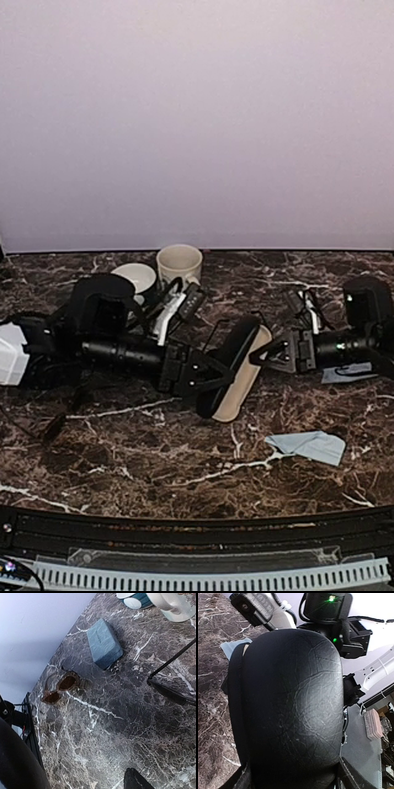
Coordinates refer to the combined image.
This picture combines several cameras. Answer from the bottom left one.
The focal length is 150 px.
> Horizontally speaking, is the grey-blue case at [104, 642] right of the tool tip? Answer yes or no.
Yes.
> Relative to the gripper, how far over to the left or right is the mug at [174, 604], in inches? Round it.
Right by 6 inches.
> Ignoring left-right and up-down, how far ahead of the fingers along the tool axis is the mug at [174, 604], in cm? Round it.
17 centimetres.
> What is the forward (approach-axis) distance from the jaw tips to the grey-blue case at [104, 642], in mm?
282 millimetres.
